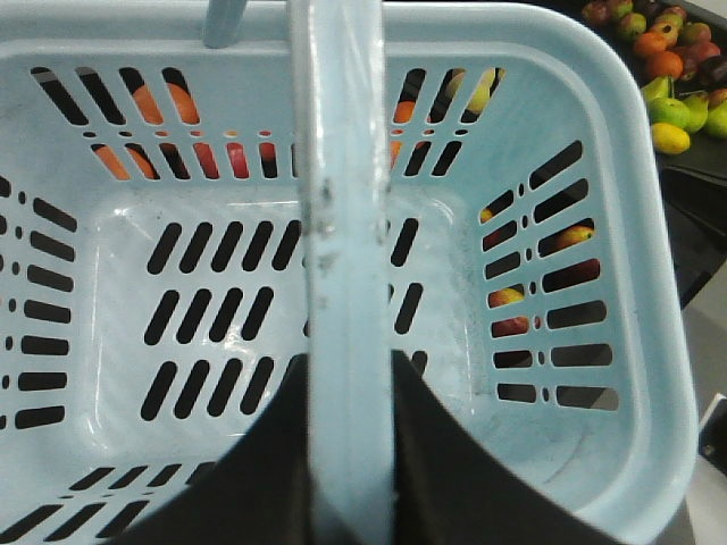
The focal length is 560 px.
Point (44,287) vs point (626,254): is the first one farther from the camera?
yes
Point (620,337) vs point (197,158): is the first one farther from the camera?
no
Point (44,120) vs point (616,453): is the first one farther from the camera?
yes
